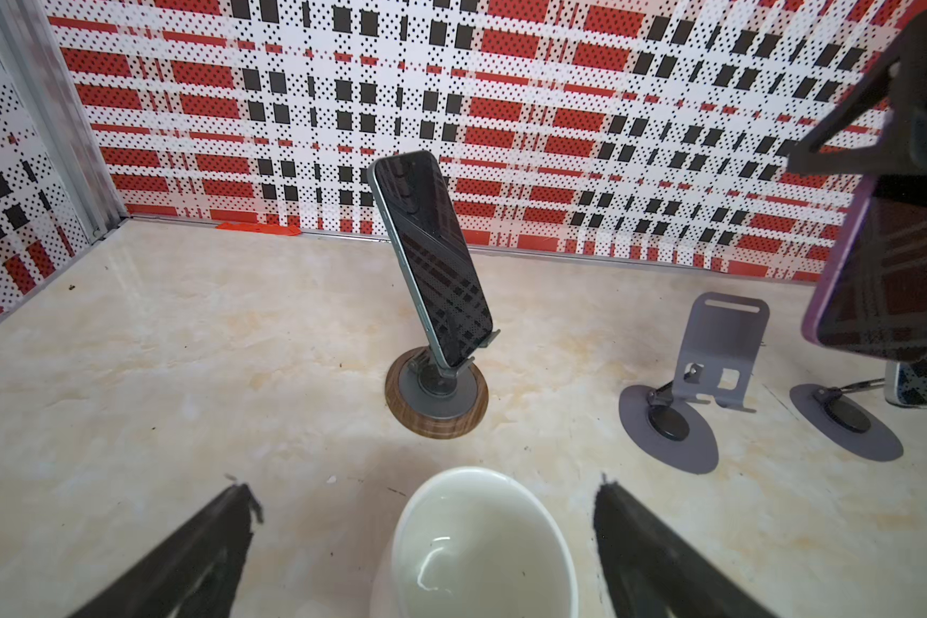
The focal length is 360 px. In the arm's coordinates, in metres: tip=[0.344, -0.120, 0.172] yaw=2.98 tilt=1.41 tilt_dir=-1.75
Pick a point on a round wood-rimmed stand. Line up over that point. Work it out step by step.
Round wood-rimmed stand: at (438, 405)
Where the gripper would land: (397, 606)
Offset right in the image ~ 0.032 m
Offset up in the image ~ 0.151 m
Image right, in the arm's axes = (cos(yaw), sin(yaw)) = (cos(2.98), sin(2.98)) = (-0.987, 0.161)
Image up, in the arm's axes = (-sin(yaw), cos(yaw)) = (-0.161, -0.987)
Move = offset right * image right + offset up * image up = 0.032 * (-0.987, 0.161) + 0.151 * (-0.161, -0.987) = (-0.056, -0.144) m
Target = tip + move = (0.344, -0.120) + (-0.056, -0.144) = (0.288, -0.264) m
Length of the move = sqrt((-0.056)**2 + (-0.144)**2) = 0.155 m
Lined up to begin with (within 0.02 m)? 0.155 >= 0.02, so no
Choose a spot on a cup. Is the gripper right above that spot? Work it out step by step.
Cup: at (459, 512)
Where the gripper would land: (397, 606)
Offset right in the image ~ 0.033 m
Offset up in the image ~ 0.047 m
Image right, in the arm's axes = (cos(yaw), sin(yaw)) = (cos(2.98), sin(2.98)) = (-0.987, 0.161)
Image up, in the arm's axes = (-sin(yaw), cos(yaw)) = (-0.161, -0.987)
Move = offset right * image right + offset up * image up = 0.033 * (-0.987, 0.161) + 0.047 * (-0.161, -0.987) = (-0.040, -0.041) m
Target = tip + move = (0.344, -0.120) + (-0.040, -0.041) = (0.304, -0.161) m
Length of the move = sqrt((-0.040)**2 + (-0.041)**2) = 0.057 m
Lined up (within 0.02 m)? 0.057 >= 0.02, so no
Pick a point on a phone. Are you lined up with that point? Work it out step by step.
Phone: at (406, 178)
Where the gripper would land: (397, 606)
Offset right in the image ~ -0.012 m (measured in the arm's xy plane; from this camera angle, the point appears right of the landing spot)
Offset up in the image ~ 0.205 m
Image right, in the arm's axes = (cos(yaw), sin(yaw)) = (cos(2.98), sin(2.98)) = (-0.987, 0.161)
Image up, in the arm's axes = (-sin(yaw), cos(yaw)) = (-0.161, -0.987)
Move = offset right * image right + offset up * image up = -0.012 * (-0.987, 0.161) + 0.205 * (-0.161, -0.987) = (-0.021, -0.204) m
Target = tip + move = (0.344, -0.120) + (-0.021, -0.204) = (0.323, -0.324) m
Length of the move = sqrt((-0.021)**2 + (-0.204)**2) = 0.205 m
Lined up (within 0.02 m)? 0.205 >= 0.02, so no
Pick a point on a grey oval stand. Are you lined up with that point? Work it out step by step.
Grey oval stand: at (666, 427)
Where the gripper would land: (397, 606)
Offset right in the image ~ 0.241 m
Offset up in the image ~ 0.152 m
Image right, in the arm's axes = (cos(yaw), sin(yaw)) = (cos(2.98), sin(2.98)) = (-0.987, 0.161)
Image up, in the arm's axes = (-sin(yaw), cos(yaw)) = (-0.161, -0.987)
Move = offset right * image right + offset up * image up = 0.241 * (-0.987, 0.161) + 0.152 * (-0.161, -0.987) = (-0.262, -0.111) m
Target = tip + move = (0.344, -0.120) + (-0.262, -0.111) = (0.082, -0.231) m
Length of the move = sqrt((-0.262)**2 + (-0.111)**2) = 0.285 m
Lined up (within 0.02 m)? 0.285 >= 0.02, so no
